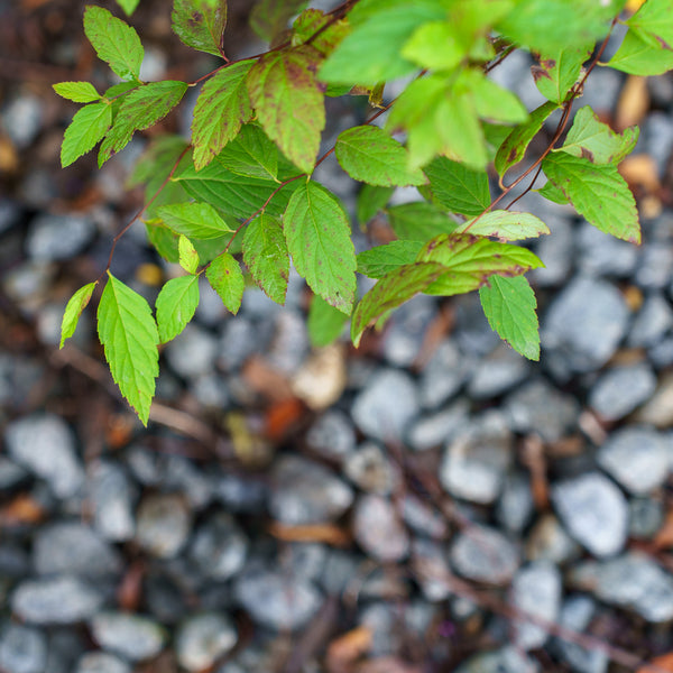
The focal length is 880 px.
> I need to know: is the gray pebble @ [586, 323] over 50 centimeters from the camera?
no
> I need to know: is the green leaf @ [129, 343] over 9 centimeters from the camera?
yes
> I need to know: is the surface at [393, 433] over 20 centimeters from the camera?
yes
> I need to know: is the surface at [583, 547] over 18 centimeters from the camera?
yes
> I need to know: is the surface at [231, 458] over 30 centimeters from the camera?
yes
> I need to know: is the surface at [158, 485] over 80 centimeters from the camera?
no
